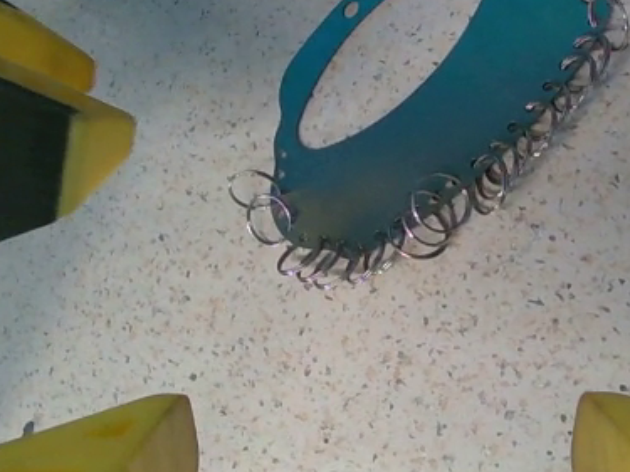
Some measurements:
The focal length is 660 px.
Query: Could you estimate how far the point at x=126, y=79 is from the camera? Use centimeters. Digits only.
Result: 39.1
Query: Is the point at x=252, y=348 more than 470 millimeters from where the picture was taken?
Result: Nope.
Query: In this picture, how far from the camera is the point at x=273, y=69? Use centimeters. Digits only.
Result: 32.1
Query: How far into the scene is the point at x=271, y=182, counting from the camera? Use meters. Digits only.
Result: 0.304
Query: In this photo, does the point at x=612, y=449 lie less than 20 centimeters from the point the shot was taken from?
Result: Yep.
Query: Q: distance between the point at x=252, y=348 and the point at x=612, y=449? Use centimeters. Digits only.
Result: 22.0
